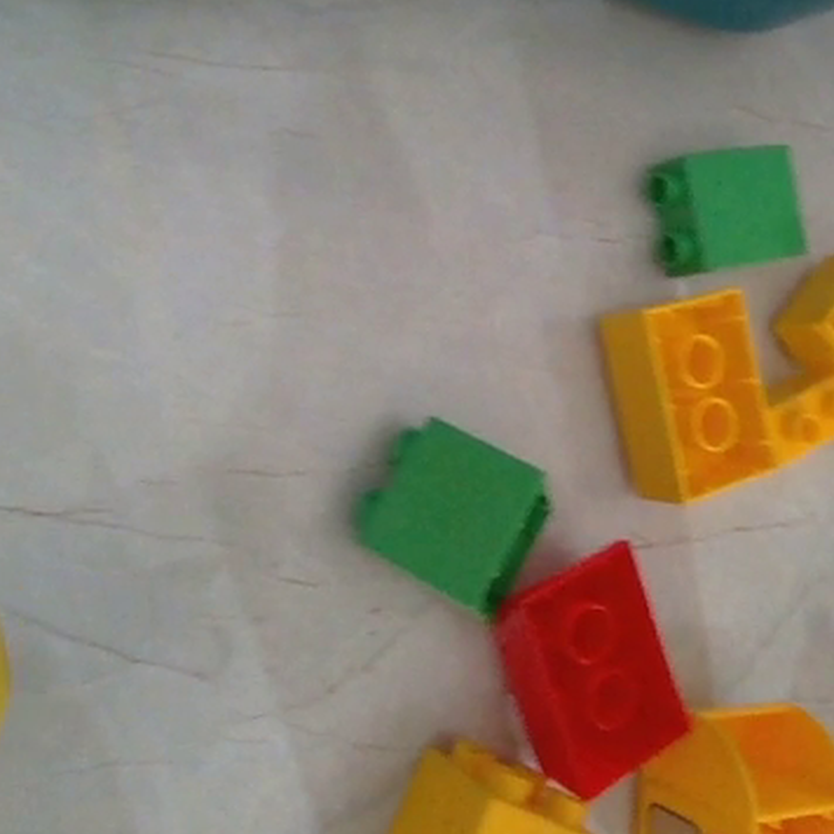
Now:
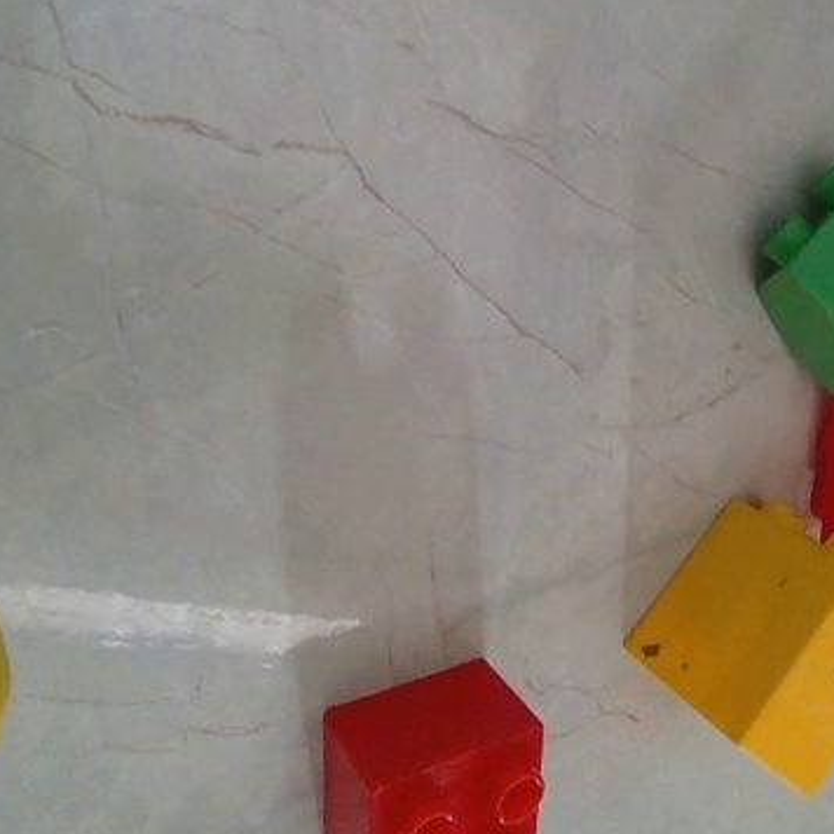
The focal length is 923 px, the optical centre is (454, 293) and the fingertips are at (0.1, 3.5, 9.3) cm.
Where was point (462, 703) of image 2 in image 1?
out of view
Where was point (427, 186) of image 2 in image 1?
[1, 572]
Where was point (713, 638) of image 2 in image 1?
out of view
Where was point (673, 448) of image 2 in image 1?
[337, 717]
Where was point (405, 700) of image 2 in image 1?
out of view
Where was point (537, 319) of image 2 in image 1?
[144, 646]
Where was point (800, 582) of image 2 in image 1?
[455, 822]
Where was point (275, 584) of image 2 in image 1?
out of view
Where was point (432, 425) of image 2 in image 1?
[62, 764]
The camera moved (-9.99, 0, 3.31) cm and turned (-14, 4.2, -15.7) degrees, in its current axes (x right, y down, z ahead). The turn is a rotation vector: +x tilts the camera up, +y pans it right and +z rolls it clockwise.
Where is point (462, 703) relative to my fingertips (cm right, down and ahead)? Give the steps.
Same point in image 1: out of view, so can't triangulate
Depth ≈ 15.4 cm
Right of the camera = (x - centre x) * depth / focal length = (462 - 454) * 15.4 / 923 = 0.1 cm
Down from the camera = (y - centre y) * depth / focal length = (703 - 293) * 15.4 / 923 = 6.8 cm
From the fingertips = (right, down, depth) - fingertips = (0.1, 6.8, 15.4) - (0.1, 3.5, 9.3) = (0.0, 3.3, 6.1) cm
Between the fingers? no
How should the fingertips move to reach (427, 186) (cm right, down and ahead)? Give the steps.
Same point in image 1: (1, 572)
Lens distortion: small
Without the rotation = (1, 572) rotated by (14, -4.2, 15.7) degrees = (-102, 205)
Disparity in x = -102 - 427 = -529 px
Pixels from centre = -102 - 454 = -556 px
Depth = (focal length * move right - pixels from centre * move ahead) / disparity = (923 * (-9.99) - (-556) * 3.31) / (-529) = (-9220.77 - (-1840.36)) / (-529) = -7380.41 / (-529) = 14.0 cm
Right of the camera = (x - centre x) * depth / focal length = (427 - 454) * 14.0 / 923 = -0.4 cm
Down from the camera = (y - centre y) * depth / focal length = (186 - 293) * 14.0 / 923 = -1.6 cm
From the fingertips = (right, down, depth) - fingertips = (-0.4, -1.6, 14.0) - (0.1, 3.5, 9.3) = (-0.5, -5.1, 4.7) cm
Between the fingers? no
